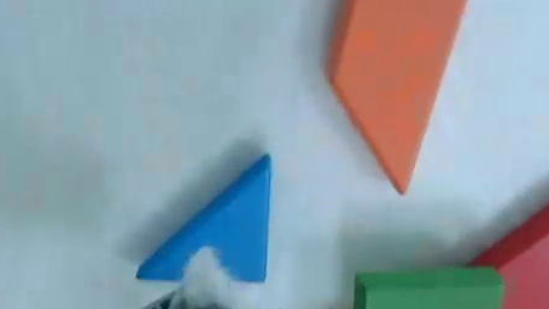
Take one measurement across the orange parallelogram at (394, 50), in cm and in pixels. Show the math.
Actual size ≈ 2.7 cm
Edges: (333, 36), (445, 63)
Apparent size = √((445 - 333)² + (63 - 36)²) = 115 px
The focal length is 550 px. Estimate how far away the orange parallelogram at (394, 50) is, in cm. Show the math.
Depth = focal length × actual size / apparent size = 550 × 2.7 / 115 = 12.9 cm
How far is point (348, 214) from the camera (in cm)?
14.3
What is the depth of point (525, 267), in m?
0.140
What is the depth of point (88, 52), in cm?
12.8
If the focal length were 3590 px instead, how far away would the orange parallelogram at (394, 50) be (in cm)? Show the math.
Depth = focal length × actual size / apparent size = 3590 × 2.7 / 115 = 84.3 cm
